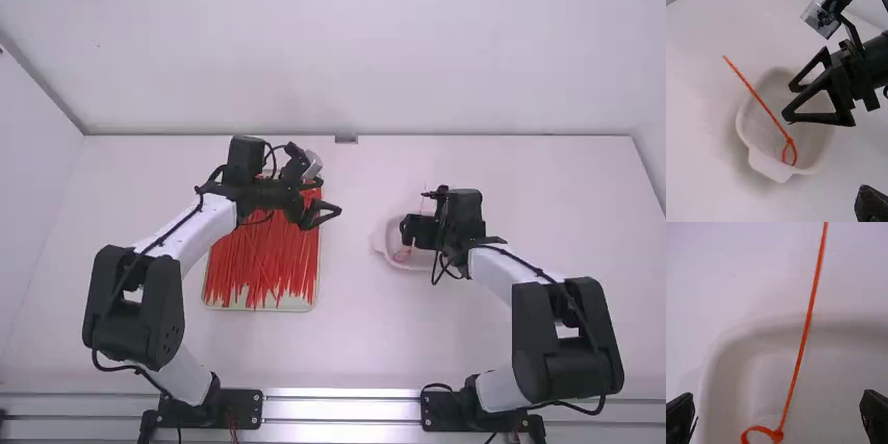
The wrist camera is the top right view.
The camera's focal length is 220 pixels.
Would the white dish @ (761, 163) remain out ahead of the end effector after it moves 30 cm forward? Reply YES or NO. Answer: NO
Operator question: is the white dish @ (761, 163) to the gripper's left in this view? Reply YES or NO. Answer: NO
